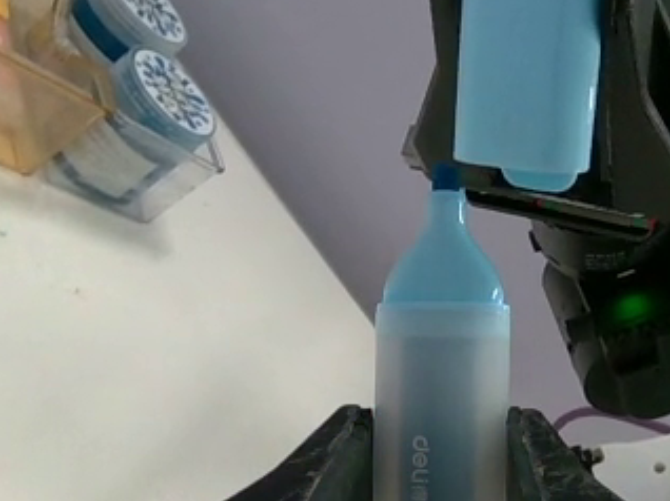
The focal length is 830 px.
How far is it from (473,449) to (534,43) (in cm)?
6.7

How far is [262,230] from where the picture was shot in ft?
2.161

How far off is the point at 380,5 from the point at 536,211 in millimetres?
544

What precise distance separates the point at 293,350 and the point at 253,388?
0.071 metres

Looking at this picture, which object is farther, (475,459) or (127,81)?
(127,81)

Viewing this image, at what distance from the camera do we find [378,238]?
768mm

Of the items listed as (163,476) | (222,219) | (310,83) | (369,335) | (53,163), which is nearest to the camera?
(163,476)

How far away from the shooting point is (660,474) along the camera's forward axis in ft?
1.399

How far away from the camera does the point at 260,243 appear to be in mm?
644

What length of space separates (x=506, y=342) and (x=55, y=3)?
44.3cm

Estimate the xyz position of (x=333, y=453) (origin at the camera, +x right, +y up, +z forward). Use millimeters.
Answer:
(0, -28, 114)

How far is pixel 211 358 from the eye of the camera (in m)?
0.508

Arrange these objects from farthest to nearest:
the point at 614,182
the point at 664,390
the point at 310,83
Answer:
the point at 310,83 > the point at 664,390 > the point at 614,182

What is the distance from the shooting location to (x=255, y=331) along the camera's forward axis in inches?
22.30

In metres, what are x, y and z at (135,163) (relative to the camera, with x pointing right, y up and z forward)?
(-0.108, 0.047, 0.489)

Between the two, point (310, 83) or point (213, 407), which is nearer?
point (213, 407)

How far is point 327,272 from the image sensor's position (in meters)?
0.713

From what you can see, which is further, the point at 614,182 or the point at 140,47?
the point at 140,47

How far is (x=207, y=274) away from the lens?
1.837 feet

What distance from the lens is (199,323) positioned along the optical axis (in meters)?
0.518

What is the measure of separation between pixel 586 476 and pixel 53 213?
41.6 cm

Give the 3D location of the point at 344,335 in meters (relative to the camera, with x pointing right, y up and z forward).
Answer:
(0.009, -0.069, 0.668)

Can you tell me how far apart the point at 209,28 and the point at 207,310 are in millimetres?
329
